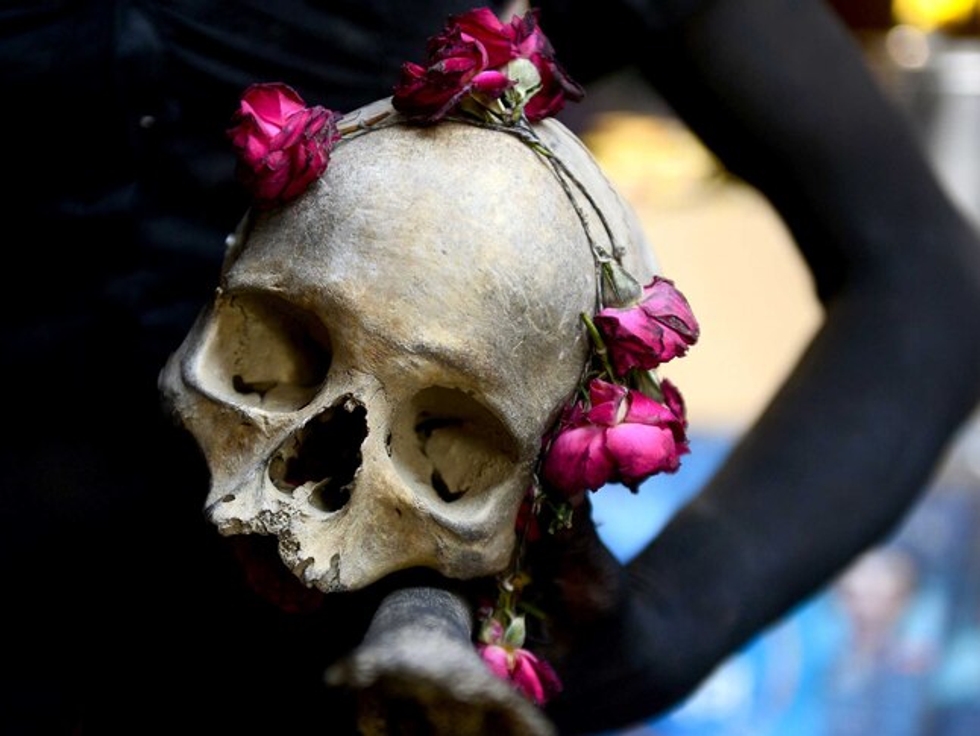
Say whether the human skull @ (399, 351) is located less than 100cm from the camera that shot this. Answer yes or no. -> yes
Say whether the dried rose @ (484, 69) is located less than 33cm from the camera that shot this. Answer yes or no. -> no
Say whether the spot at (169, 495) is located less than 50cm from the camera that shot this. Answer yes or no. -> no
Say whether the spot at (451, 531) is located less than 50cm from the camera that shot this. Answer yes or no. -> no
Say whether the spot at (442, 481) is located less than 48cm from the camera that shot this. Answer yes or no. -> no
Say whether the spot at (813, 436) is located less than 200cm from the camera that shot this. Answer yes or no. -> yes
